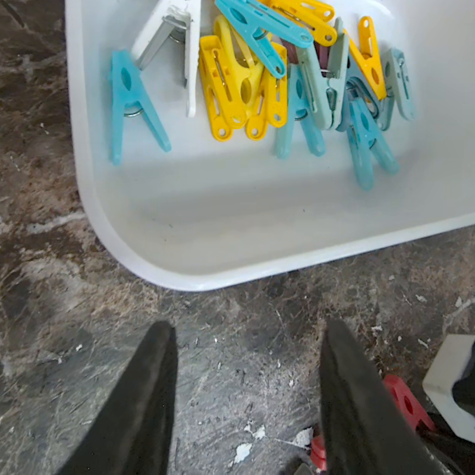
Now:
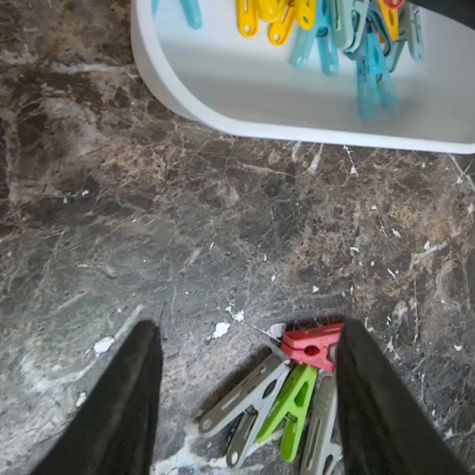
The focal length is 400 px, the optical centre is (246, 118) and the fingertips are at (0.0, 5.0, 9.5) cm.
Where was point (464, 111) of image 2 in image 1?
[468, 165]
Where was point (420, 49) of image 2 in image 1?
[410, 106]
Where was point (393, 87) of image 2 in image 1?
[389, 148]
